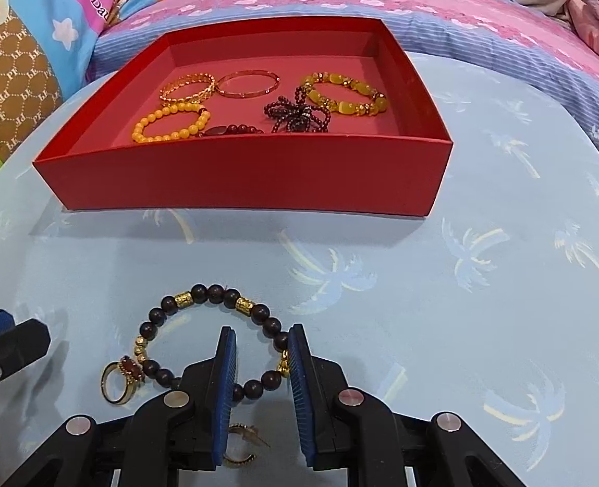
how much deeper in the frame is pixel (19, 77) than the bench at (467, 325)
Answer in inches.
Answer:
4.6
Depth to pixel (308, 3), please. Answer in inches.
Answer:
14.9
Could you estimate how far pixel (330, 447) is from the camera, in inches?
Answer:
2.5
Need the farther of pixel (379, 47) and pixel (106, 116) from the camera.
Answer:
pixel (379, 47)
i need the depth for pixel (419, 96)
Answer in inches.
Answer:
6.8
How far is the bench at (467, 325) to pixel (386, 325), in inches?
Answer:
1.6
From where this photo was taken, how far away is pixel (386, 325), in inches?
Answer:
5.3
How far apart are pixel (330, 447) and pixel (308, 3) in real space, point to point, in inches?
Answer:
19.9
